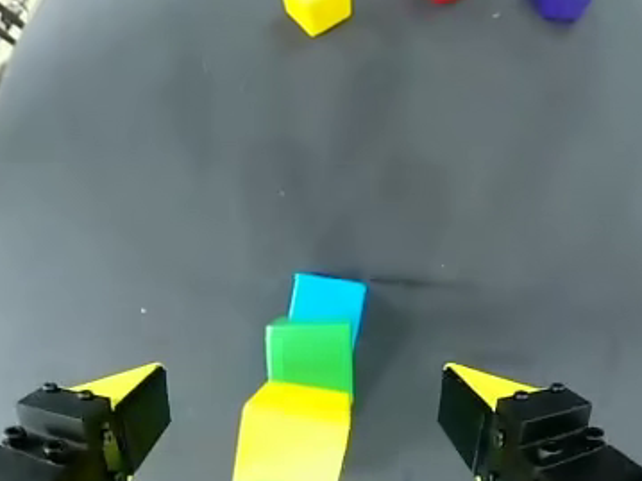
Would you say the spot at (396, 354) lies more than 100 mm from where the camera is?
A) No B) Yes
B
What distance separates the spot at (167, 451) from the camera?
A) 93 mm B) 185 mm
B
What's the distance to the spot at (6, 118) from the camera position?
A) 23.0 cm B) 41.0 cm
A
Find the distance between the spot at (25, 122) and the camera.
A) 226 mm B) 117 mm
A
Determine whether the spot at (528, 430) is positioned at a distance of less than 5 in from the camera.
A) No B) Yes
B
